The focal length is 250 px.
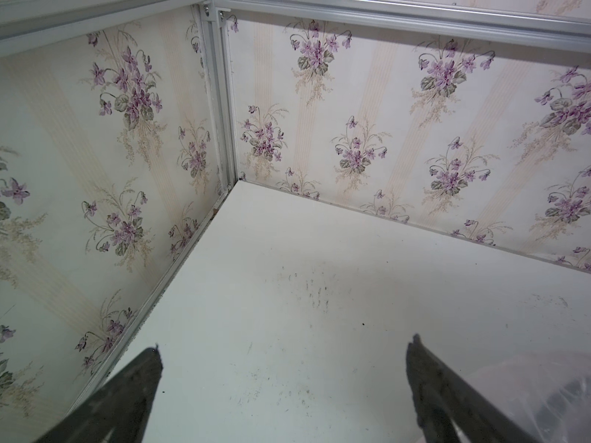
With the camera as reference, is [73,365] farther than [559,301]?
No

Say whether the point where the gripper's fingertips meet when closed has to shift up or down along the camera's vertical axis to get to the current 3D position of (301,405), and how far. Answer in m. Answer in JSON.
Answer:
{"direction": "down", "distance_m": 0.201}

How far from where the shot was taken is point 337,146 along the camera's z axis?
0.58 metres

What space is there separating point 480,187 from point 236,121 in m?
0.57

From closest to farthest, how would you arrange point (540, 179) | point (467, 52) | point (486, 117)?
point (467, 52) < point (486, 117) < point (540, 179)

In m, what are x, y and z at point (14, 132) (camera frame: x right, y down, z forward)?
(-0.277, -0.083, 0.231)

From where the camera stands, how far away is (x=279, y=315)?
447 mm

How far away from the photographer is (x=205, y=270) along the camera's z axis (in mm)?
491

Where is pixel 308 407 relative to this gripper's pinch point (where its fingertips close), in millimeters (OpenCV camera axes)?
(23, 204, 269)

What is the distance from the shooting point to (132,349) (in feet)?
1.27

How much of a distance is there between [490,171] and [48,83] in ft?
2.36

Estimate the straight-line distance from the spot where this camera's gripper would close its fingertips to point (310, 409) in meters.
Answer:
0.34

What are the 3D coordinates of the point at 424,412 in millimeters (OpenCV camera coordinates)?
(44, 61, 88)

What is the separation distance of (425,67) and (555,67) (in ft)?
0.62

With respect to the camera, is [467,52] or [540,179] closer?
[467,52]

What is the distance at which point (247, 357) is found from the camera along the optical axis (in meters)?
0.40

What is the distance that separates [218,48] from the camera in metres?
0.46

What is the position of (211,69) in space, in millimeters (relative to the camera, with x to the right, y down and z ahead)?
(-169, -285, 489)

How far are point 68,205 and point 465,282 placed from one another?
0.69m

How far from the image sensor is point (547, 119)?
1.495 ft

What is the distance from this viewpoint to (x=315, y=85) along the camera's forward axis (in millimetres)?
503

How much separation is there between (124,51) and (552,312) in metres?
0.83

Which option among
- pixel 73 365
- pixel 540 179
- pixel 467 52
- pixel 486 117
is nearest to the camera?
pixel 73 365

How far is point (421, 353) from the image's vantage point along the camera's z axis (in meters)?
0.09

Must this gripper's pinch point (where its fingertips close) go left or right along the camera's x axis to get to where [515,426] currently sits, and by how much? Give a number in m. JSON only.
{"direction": "right", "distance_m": 0.057}

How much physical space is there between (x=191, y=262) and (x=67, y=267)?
8.01 inches
